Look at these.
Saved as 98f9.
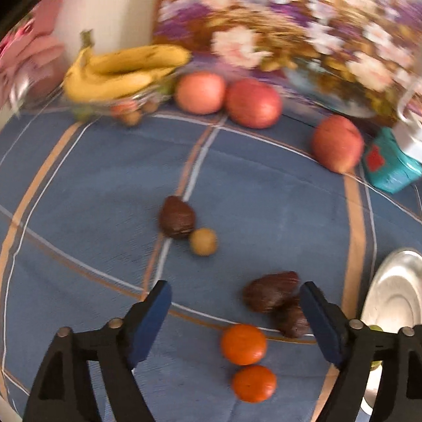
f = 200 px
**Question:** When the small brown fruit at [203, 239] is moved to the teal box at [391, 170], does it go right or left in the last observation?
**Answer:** right

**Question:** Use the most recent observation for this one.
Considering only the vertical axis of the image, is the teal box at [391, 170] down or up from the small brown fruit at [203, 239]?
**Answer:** up

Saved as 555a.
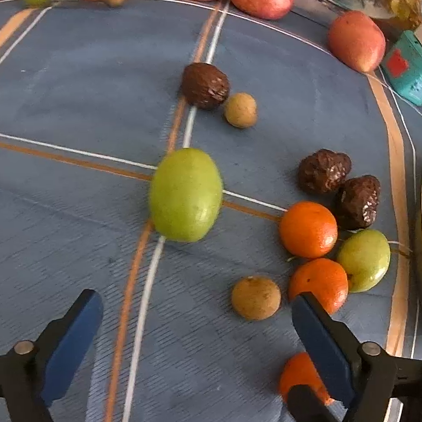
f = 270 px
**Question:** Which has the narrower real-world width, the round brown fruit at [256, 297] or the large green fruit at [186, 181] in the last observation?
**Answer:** round brown fruit

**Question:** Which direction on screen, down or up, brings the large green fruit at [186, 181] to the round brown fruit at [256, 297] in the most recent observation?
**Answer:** down

